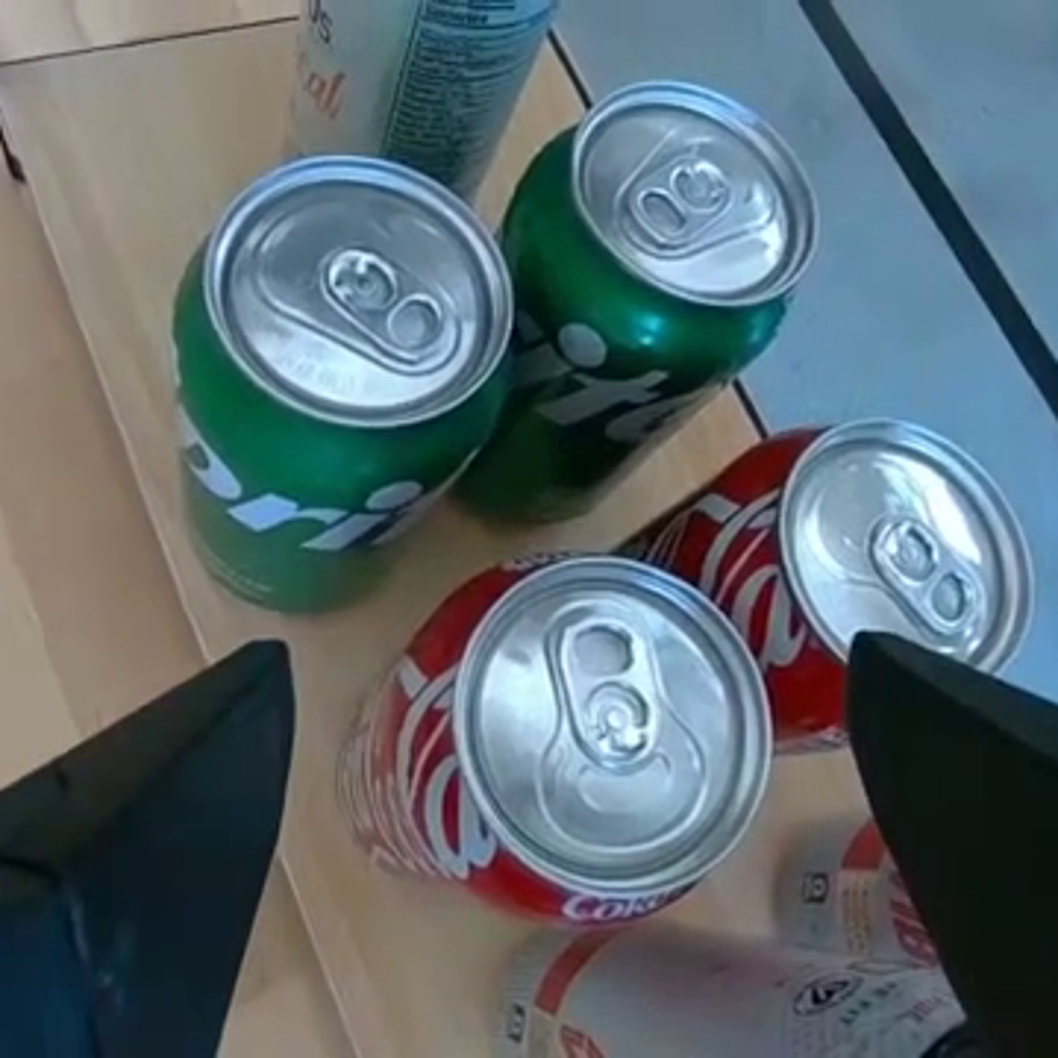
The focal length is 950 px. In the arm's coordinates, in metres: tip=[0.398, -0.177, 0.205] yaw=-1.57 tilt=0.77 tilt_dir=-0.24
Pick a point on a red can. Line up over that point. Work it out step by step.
Red can: pixel (571, 739)
Going straight down, the gripper lands at: (467, 753)
Gap right in the image: about 0.017 m
Gap up in the image: about 0.003 m
Image right, in the arm's axes = (cos(yaw), sin(yaw)) = (cos(-1.57), sin(-1.57)) = (0.001, -1.000)
Image up, in the arm's axes = (-sin(yaw), cos(yaw)) = (1.000, 0.001)
Move = gap right * image right + gap up * image up = 0.017 * (0.001, -1.000) + 0.003 * (1.000, 0.001) = (0.003, -0.017) m
New position = tip + move = (0.398, -0.177) + (0.003, -0.017) = (0.401, -0.194) m
Distance to move = sqrt(0.003^2 + (-0.017)^2) = 0.017 m
Lined up before the move (within 0.02 m)? 0.017 < 0.02, so yes
